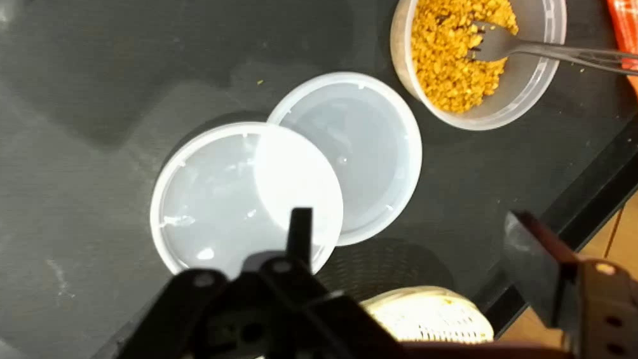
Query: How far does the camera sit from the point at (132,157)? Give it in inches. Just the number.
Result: 11.0
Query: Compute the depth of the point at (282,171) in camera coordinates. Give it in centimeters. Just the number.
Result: 29.7
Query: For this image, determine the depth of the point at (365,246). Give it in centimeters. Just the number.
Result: 34.5
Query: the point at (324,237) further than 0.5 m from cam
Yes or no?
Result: No
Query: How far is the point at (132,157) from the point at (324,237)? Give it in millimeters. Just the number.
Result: 130
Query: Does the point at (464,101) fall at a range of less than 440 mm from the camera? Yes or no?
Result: Yes
